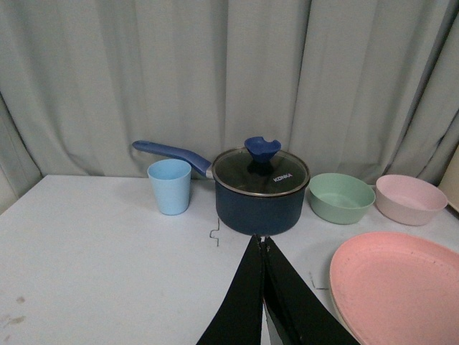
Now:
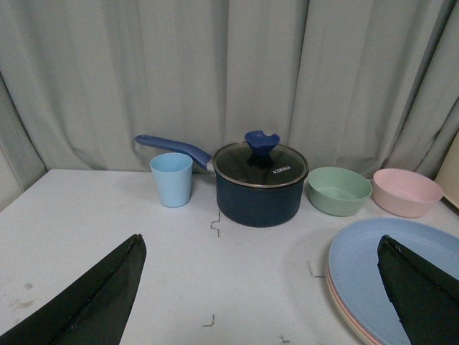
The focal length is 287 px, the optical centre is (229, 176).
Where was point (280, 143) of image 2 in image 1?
[281, 149]
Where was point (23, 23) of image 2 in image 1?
[16, 26]
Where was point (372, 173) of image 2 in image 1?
[375, 179]
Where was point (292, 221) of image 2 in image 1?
[293, 230]
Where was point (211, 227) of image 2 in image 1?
[211, 236]
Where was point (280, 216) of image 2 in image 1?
[281, 225]
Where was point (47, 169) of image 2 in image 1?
[43, 175]
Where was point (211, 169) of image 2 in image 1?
[210, 176]
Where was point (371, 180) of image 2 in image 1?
[373, 186]
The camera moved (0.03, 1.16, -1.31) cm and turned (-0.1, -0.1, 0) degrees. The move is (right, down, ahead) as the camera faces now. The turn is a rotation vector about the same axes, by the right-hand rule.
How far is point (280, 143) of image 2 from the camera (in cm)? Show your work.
Match in image 1: (281, 149)
Lens distortion: small
Without the rotation = (281, 149) rotated by (0.1, 0.1, 0) degrees = (282, 148)
Parallax in y = 148 - 143 = 5 px, too small to triangulate
Depth by eye ≈ 58.1 cm
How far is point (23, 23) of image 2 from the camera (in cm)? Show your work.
Match in image 1: (16, 26)
Lens distortion: small
Without the rotation = (16, 26) rotated by (0.1, 0.1, 0) degrees = (17, 26)
Parallax in x = 17 - 23 = -6 px, too small to triangulate
Depth by eye ≈ 46.9 cm
